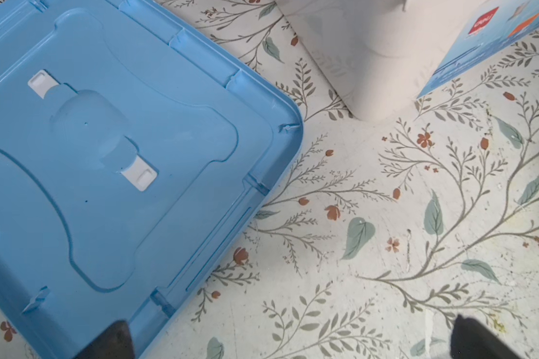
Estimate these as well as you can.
Operator: Which side of centre, right or left, is the only one the blue lid is absent from?
Options: right | left
Robot: right
Operator: Do you disagree or agree: the gripper isn't to the left of the blue lid in the wrist camera image.
Options: agree | disagree
Robot: agree
